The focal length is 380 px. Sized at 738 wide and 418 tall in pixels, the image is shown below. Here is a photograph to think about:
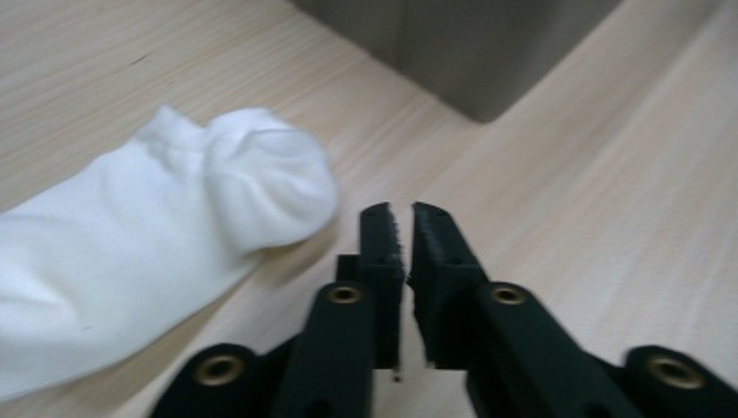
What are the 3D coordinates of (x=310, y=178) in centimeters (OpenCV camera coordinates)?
(-2.2, -1.1, 14.0)

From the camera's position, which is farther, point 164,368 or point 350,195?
point 350,195

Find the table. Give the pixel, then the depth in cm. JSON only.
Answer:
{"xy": [610, 227], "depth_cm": 15.8}

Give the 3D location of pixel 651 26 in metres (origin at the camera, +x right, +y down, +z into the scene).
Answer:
(0.168, -0.109, 0.223)

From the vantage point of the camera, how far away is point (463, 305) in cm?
7.7

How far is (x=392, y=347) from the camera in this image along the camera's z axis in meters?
0.078

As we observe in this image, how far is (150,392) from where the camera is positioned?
124 millimetres

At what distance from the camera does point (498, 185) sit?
0.167 metres

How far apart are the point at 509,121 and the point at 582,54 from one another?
2.79 inches

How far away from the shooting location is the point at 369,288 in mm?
77

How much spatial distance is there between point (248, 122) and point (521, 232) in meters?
0.123

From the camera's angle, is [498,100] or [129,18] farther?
[129,18]

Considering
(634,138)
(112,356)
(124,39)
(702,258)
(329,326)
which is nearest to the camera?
(329,326)

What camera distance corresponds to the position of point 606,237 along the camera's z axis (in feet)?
0.512

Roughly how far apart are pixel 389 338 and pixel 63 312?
113 mm

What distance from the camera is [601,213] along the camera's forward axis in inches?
6.35

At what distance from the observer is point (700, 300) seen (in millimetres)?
144

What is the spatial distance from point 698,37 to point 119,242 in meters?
0.315
